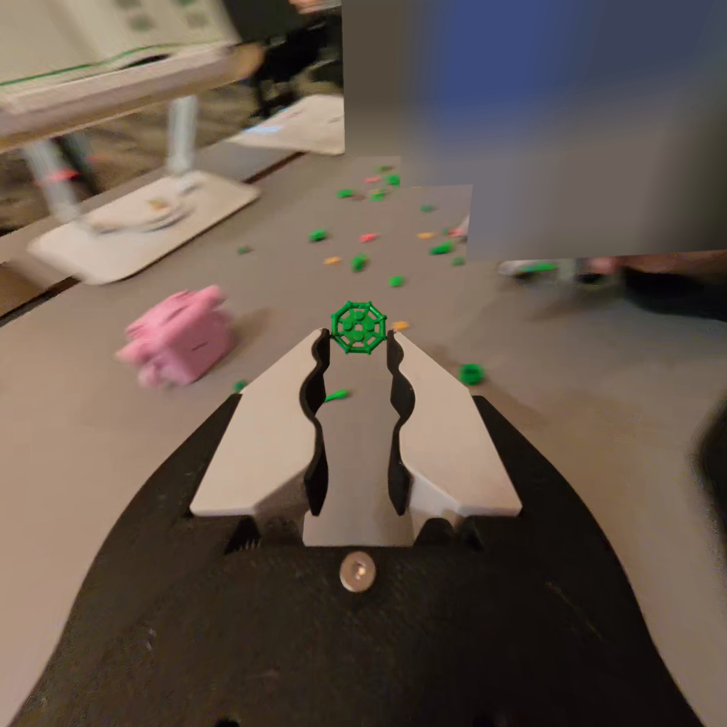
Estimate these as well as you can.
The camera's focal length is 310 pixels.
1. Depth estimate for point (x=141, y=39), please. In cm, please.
24.8 cm.
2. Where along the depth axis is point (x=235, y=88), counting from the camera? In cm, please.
349.3 cm.
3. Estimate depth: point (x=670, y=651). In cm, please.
13.8 cm.
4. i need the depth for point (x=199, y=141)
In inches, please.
98.3 in.
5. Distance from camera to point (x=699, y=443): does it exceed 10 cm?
Yes.
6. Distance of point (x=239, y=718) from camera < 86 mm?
Yes.
